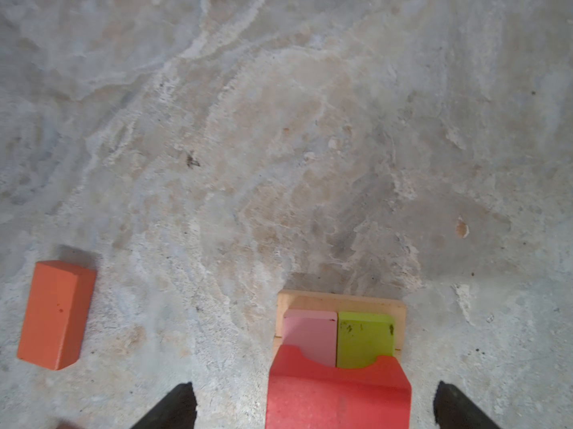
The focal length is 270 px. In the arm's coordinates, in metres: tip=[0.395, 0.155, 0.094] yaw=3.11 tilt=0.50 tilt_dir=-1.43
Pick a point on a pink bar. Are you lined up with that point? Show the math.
Pink bar: pixel (309, 333)
Going straight down, the gripper lands at: (315, 372)
Gap right in the picture ≈ -0.005 m
Gap up in the picture ≈ 0.009 m
Picture right, in the arm's axes = (cos(yaw), sin(yaw)) = (cos(3.11), sin(3.11)) = (-1.000, 0.032)
Picture up, in the arm's axes = (-sin(yaw), cos(yaw)) = (-0.032, -1.000)
Move = gap right * picture right + gap up * picture up = -0.005 * (-1.000, 0.032) + 0.009 * (-0.032, -1.000) = (0.005, -0.009) m
New position = tip + move = (0.395, 0.155) + (0.005, -0.009) = (0.400, 0.146) m
Length of the move = sqrt(0.005^2 + (-0.009)^2) = 0.010 m
Lined up (within 0.02 m)? 0.010 < 0.02, so yes
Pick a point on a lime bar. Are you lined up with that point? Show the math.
Lime bar: pixel (365, 331)
Going straight down, the gripper lands at: (315, 372)
Gap right in the picture ≈ 0.024 m
Gap up in the picture ≈ 0.010 m
Picture right, in the arm's axes = (cos(yaw), sin(yaw)) = (cos(3.11), sin(3.11)) = (-1.000, 0.032)
Picture up, in the arm's axes = (-sin(yaw), cos(yaw)) = (-0.032, -1.000)
Move = gap right * picture right + gap up * picture up = 0.024 * (-1.000, 0.032) + 0.010 * (-0.032, -1.000) = (-0.024, -0.009) m
New position = tip + move = (0.395, 0.155) + (-0.024, -0.009) = (0.371, 0.146) m
Length of the move = sqrt((-0.024)^2 + (-0.009)^2) = 0.026 m
Lined up (within 0.02 m)? 0.026 >= 0.02, so no
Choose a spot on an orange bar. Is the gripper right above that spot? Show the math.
Orange bar: pixel (63, 283)
Going straight down, the gripper lands at: (315, 372)
Gap right in the picture ≈ -0.162 m
Gap up in the picture ≈ 0.032 m
Picture right, in the arm's axes = (cos(yaw), sin(yaw)) = (cos(3.11), sin(3.11)) = (-1.000, 0.032)
Picture up, in the arm's axes = (-sin(yaw), cos(yaw)) = (-0.032, -1.000)
Move = gap right * picture right + gap up * picture up = -0.162 * (-1.000, 0.032) + 0.032 * (-0.032, -1.000) = (0.161, -0.037) m
New position = tip + move = (0.395, 0.155) + (0.161, -0.037) = (0.556, 0.118) m
Length of the move = sqrt(0.161^2 + (-0.037)^2) = 0.165 m
Lined up (within 0.02 m)? 0.165 >= 0.02, so no
